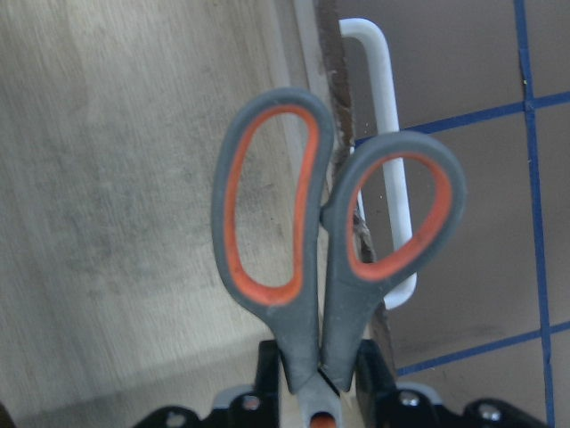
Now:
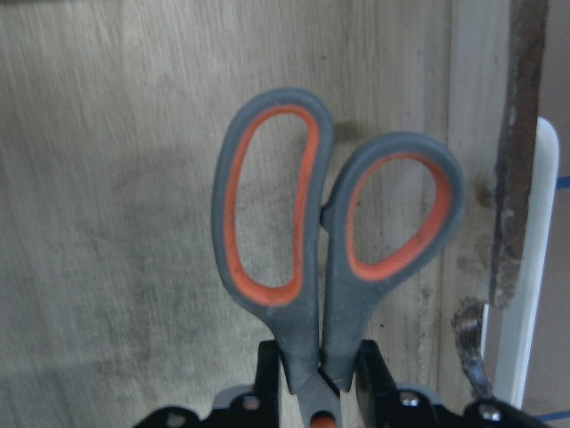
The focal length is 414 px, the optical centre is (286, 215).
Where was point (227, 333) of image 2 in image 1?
[171, 230]
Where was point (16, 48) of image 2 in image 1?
out of view
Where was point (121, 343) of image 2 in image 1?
[87, 243]
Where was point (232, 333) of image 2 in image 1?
[175, 230]
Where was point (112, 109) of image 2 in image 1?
[63, 52]
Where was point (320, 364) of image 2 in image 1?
moved
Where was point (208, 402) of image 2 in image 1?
[164, 294]
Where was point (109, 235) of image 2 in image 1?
[69, 151]
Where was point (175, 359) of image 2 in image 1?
[131, 256]
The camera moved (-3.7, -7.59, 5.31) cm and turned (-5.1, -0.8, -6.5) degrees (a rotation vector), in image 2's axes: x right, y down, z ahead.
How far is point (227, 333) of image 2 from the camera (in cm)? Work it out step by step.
Same point in image 1: (171, 230)
Lens distortion: small
Without the rotation = (171, 230) rotated by (5.1, 0.8, 6.5) degrees = (178, 180)
Shift in y = 180 - 333 = -153 px
Pixels from centre = 180 - 215 = -35 px
Depth = (focal length × move down - pixels from centre × move ahead) / shift = (414 × (-7.59) - (-35) × 5.31) / (-153) = (-3142.26 - (-185.85)) / (-153) = -2956.41 / (-153) = 19.3 cm
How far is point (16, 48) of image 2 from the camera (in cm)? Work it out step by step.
Same point in image 1: out of view, so can't triangulate
Depth by eye ≈ 14.3 cm
